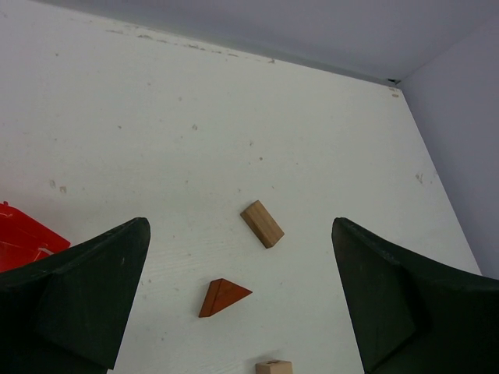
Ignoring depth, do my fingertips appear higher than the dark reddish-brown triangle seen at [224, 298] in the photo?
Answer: Yes
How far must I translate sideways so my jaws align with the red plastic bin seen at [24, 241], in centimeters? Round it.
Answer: 18 cm to the left
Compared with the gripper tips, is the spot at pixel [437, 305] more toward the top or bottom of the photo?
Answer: Bottom
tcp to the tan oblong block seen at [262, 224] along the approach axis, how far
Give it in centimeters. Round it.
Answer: 15 cm
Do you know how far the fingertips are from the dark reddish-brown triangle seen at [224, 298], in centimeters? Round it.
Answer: 20 cm
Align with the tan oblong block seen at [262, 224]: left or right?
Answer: Right
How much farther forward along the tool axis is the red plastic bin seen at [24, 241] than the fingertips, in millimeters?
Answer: 54 mm
